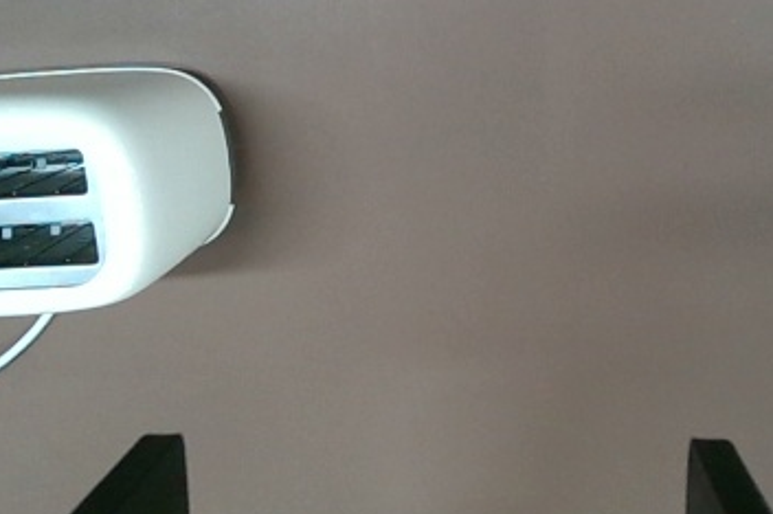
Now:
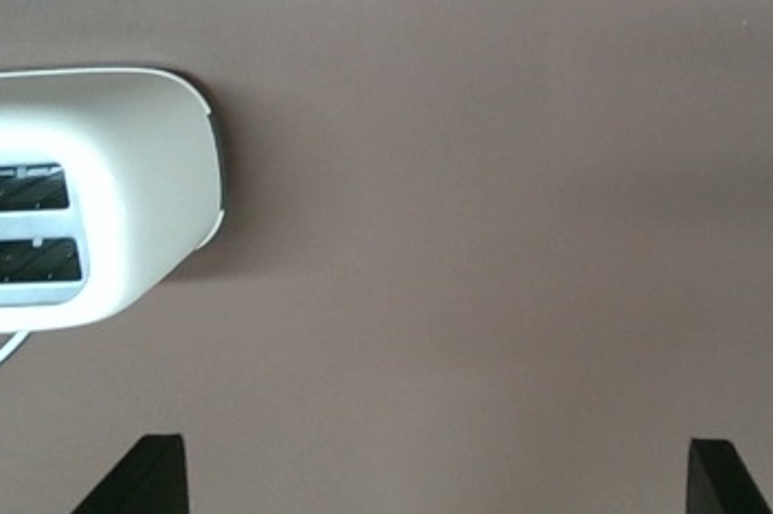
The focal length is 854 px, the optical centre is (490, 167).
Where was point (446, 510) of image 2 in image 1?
[450, 502]
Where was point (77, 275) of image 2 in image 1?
[95, 259]
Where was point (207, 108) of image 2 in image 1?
[218, 106]
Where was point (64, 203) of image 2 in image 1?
[83, 189]
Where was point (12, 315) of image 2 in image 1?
[32, 297]
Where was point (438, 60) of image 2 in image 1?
[439, 59]
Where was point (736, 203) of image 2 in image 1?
[729, 196]
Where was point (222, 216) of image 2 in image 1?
[232, 210]
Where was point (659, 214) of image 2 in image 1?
[655, 207]
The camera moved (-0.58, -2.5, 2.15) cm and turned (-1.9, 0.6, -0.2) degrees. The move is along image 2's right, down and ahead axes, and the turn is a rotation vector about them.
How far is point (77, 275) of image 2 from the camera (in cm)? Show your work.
In image 1: (95, 259)
Lens distortion: small
With the camera's turn undone = (95, 259) rotated by (1.9, -0.6, 0.2) degrees = (85, 229)
Shift in y = 229 - 275 = -46 px
Pixels from centre = 229 - 167 = 62 px
Depth = (focal length · move down - pixels from centre · move ahead) / shift = (854 · (-2.5) - 62 · 2.15) / (-46) = (-2135 - 133.3) / (-46) = -2268.3 / (-46) = 49.3 cm
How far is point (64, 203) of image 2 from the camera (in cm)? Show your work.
In image 1: (83, 189)
Lens distortion: small
With the camera's turn undone = (83, 189) rotated by (1.9, -0.6, 0.2) degrees = (72, 159)
Shift in y = 159 - 203 = -44 px
Pixels from centre = 159 - 167 = -8 px
Depth = (focal length · move down - pixels from centre · move ahead) / shift = (854 · (-2.5) - (-8) · 2.15) / (-44) = (-2135 - (-17.2)) / (-44) = -2117.8 / (-44) = 48.1 cm
